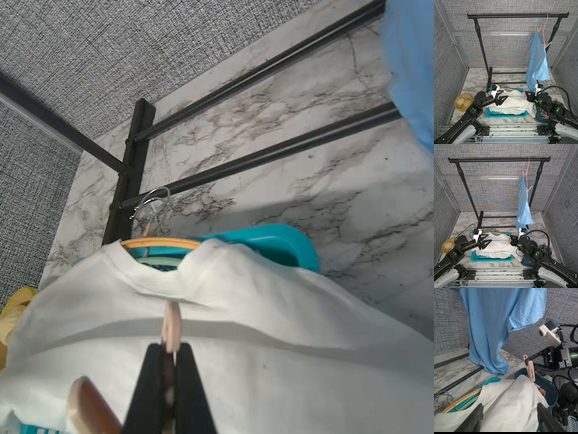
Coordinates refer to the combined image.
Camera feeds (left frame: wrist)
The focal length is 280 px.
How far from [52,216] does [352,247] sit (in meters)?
0.776

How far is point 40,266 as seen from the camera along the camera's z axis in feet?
2.380

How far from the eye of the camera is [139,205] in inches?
20.75

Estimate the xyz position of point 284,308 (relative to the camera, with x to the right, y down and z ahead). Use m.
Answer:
(0.045, 0.059, 0.212)

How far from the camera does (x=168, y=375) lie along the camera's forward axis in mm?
82

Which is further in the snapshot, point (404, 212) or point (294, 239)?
point (404, 212)

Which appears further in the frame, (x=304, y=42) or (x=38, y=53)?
(x=38, y=53)

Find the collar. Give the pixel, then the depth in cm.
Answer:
[190, 270], 26.2 cm

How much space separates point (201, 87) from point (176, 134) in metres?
0.111

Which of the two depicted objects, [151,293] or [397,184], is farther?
[397,184]

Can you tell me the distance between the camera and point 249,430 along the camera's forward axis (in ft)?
0.583

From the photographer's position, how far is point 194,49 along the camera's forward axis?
1.909 feet

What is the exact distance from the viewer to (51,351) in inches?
11.11

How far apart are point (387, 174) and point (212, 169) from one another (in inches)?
9.09

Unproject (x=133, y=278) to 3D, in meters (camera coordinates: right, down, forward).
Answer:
(-0.096, 0.064, 0.310)

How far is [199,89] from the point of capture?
0.610 m

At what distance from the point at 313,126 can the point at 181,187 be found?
8.75 inches

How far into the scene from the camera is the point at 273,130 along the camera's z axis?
1.470 ft
